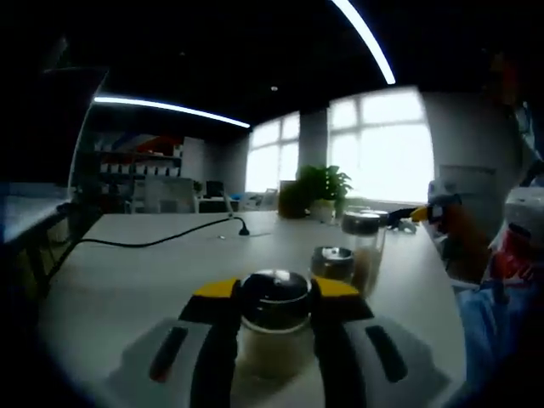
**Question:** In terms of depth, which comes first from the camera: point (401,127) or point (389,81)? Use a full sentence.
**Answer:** Of point (389,81) and point (401,127), the one nearer the lens is point (389,81).

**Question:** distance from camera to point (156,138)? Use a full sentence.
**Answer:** The distance between the lens and point (156,138) is 12.8 ft.

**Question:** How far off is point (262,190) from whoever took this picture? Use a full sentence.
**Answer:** Measured from the camera, point (262,190) is 13.4 ft away.

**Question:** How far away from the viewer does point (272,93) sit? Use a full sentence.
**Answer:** Point (272,93) has a depth from the camera of 9.5 ft.

